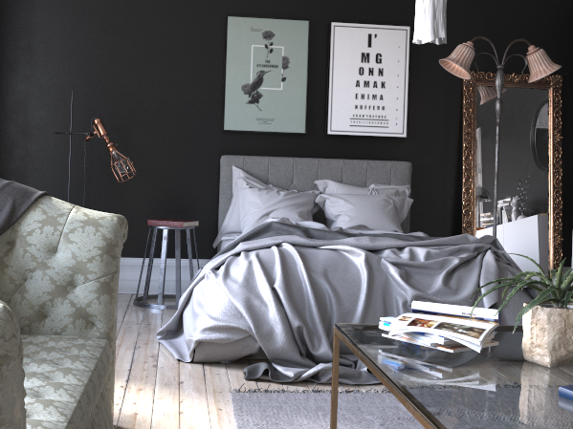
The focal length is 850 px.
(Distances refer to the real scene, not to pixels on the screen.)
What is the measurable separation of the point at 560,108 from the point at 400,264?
3.65 metres

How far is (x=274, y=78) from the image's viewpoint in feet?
25.7

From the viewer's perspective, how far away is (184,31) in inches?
305

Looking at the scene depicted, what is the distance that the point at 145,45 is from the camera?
7709mm

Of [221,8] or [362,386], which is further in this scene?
[221,8]

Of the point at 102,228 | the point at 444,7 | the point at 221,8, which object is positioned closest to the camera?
the point at 102,228

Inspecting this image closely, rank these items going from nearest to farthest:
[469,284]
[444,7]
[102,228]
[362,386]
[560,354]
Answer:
[560,354] → [102,228] → [444,7] → [362,386] → [469,284]

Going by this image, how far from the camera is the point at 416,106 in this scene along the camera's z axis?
8.07 meters

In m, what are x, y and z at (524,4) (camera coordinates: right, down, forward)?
(2.31, -2.04, 8.15)

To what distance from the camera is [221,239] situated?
7199 mm

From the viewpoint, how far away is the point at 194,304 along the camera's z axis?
5.36 meters

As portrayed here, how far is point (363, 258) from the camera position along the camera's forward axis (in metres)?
5.33

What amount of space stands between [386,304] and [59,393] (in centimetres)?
285

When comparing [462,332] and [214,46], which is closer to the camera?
[462,332]

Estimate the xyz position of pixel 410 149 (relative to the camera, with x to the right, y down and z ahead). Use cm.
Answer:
(119, -62, 808)

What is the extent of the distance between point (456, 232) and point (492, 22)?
2059 millimetres

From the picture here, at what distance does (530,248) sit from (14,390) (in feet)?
23.6

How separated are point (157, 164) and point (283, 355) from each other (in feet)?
11.0

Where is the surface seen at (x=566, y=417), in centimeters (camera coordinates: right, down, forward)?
(72, 52, 220)

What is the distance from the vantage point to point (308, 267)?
209 inches

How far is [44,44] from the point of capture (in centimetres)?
760

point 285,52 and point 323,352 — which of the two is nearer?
point 323,352

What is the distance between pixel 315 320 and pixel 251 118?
321 centimetres
